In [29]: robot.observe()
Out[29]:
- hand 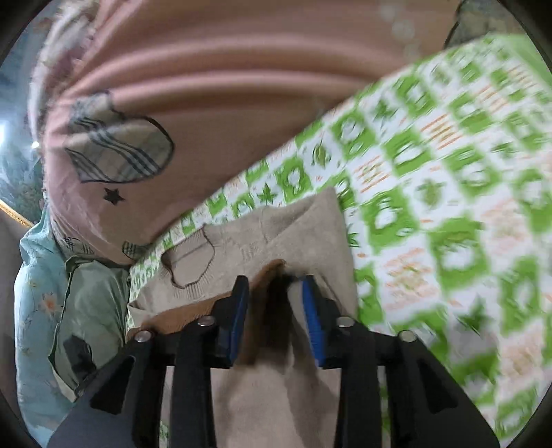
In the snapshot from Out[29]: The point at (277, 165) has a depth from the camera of 0.248 m.
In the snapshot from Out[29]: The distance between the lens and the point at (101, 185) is 0.273 m.
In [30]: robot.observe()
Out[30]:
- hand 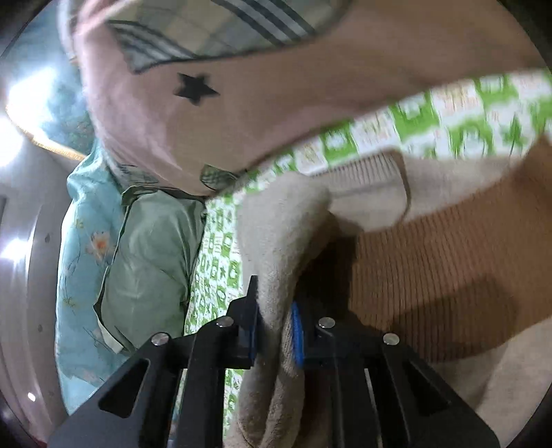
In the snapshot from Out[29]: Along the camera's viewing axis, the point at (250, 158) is 0.276 m out.
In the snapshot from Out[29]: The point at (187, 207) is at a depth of 0.350 m.
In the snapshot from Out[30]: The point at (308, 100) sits 0.174 m from the camera.
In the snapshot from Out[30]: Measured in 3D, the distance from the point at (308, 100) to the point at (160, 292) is 0.556 m.
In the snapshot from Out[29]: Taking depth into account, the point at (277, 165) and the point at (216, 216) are 0.124 m apart.
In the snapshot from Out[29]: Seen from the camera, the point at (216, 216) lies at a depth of 0.309 m.
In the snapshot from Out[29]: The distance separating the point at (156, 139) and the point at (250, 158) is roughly 0.134 m.
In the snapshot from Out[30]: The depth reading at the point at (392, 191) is 0.143 m.
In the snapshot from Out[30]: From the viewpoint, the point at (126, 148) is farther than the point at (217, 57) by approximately 0.178 m.
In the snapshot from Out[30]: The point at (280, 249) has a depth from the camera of 0.106 m.
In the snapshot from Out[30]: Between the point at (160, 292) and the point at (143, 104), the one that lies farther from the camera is the point at (160, 292).
